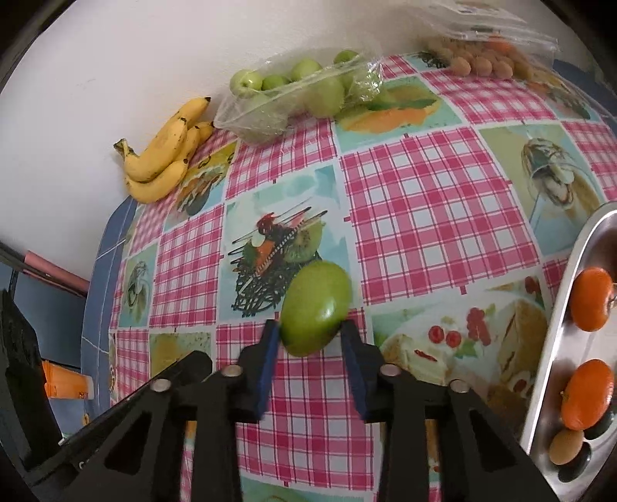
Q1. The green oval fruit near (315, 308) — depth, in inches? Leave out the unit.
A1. 4.5

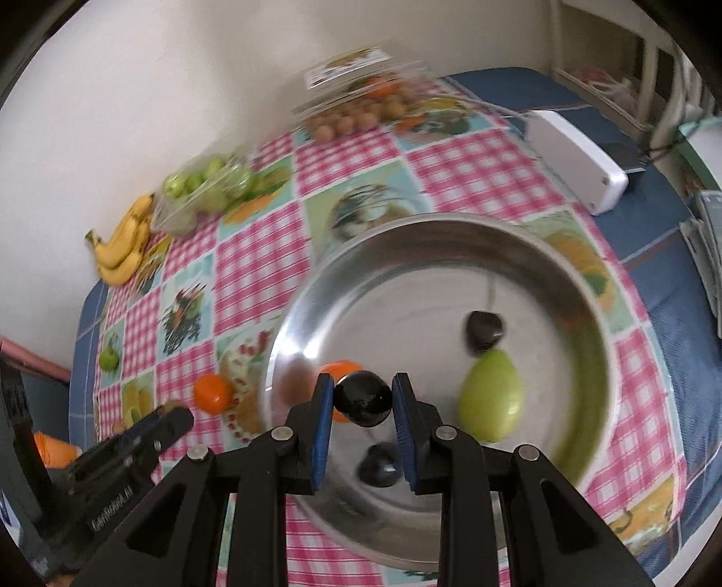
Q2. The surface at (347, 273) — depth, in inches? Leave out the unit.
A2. 8.1

